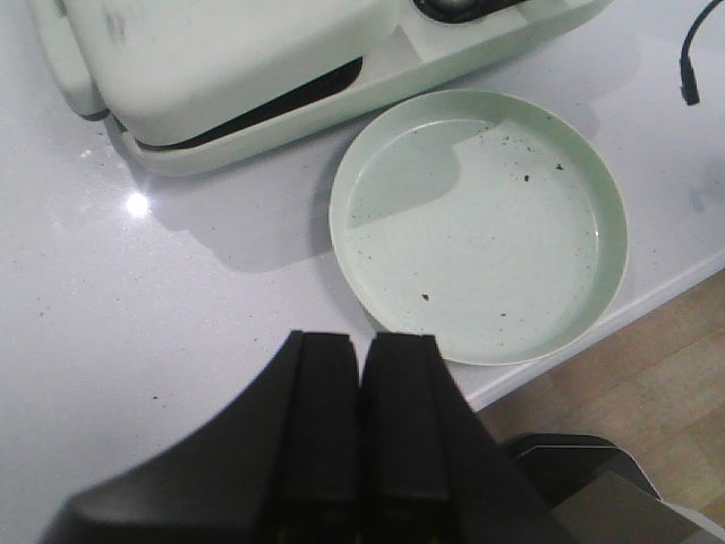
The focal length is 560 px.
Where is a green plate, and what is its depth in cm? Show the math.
Location: (476, 227)
Endpoints: (345, 156), (614, 296)
Apparent span = √((614 − 345)² + (296 − 156)²) = 303 px
Physical span ≈ 18.7 cm
Depth = focal length × physical span / apparent span = 560 × 18.7 / 303 = 34.6 cm
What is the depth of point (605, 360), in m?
1.115
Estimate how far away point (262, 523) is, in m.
0.063
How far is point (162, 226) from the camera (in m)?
0.358
